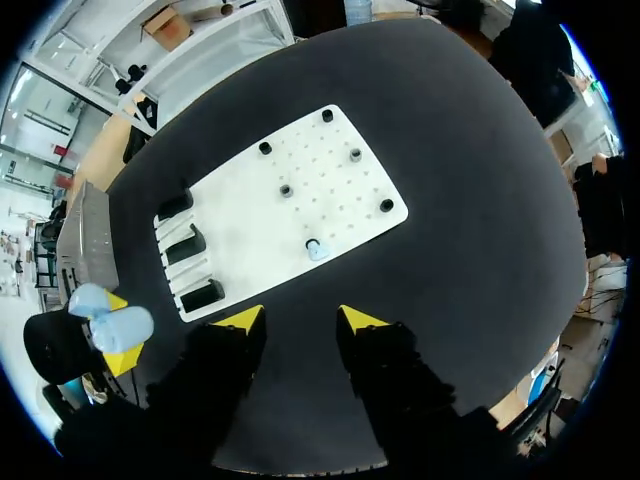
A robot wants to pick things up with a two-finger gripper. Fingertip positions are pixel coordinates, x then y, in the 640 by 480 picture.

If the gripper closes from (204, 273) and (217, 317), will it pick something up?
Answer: Yes

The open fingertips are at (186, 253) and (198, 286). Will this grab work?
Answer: No

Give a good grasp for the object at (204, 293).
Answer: [[201, 278], [215, 313]]

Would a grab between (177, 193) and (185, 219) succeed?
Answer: Yes

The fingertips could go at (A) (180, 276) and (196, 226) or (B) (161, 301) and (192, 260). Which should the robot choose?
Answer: A

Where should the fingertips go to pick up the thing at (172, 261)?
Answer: [[187, 232], [197, 265]]

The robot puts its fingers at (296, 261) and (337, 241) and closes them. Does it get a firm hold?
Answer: Yes

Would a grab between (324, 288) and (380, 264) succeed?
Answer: No

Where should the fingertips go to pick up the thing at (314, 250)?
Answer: [[299, 258], [331, 241]]

